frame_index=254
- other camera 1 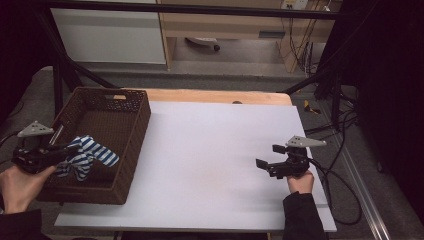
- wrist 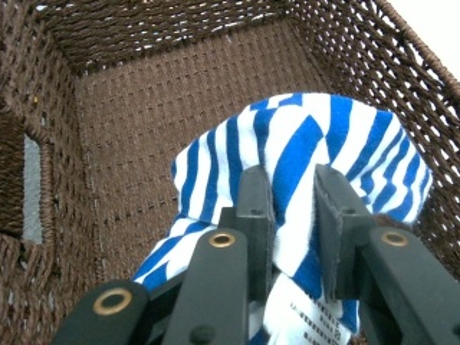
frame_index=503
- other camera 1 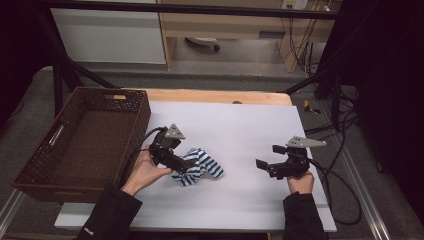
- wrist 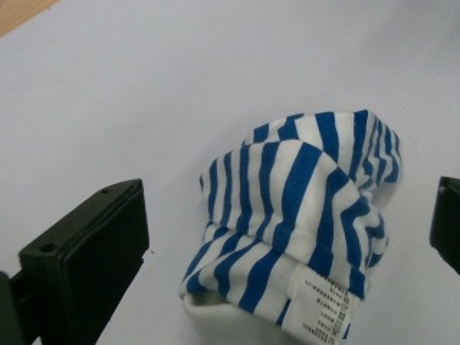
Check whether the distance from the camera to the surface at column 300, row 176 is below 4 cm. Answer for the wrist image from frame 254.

No.

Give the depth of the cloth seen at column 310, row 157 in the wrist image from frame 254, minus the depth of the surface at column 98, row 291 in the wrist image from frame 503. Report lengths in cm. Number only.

2.5

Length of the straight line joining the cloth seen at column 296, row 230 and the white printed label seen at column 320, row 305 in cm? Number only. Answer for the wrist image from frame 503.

2.7

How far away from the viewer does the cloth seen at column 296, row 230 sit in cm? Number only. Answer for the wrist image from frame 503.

11.3

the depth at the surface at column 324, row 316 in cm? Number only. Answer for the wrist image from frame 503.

10.7

